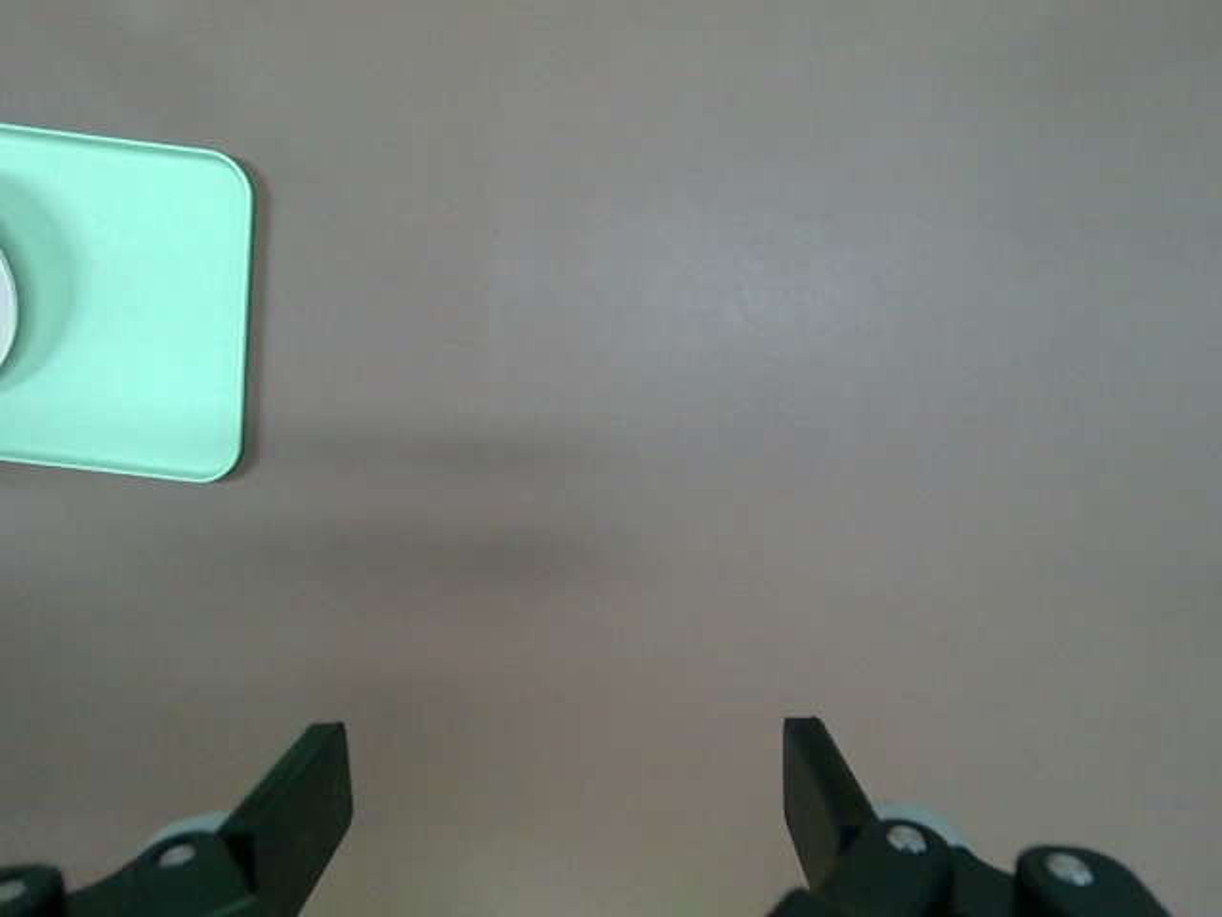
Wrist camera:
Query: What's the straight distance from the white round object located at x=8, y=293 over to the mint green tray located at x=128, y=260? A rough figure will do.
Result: 4 in.
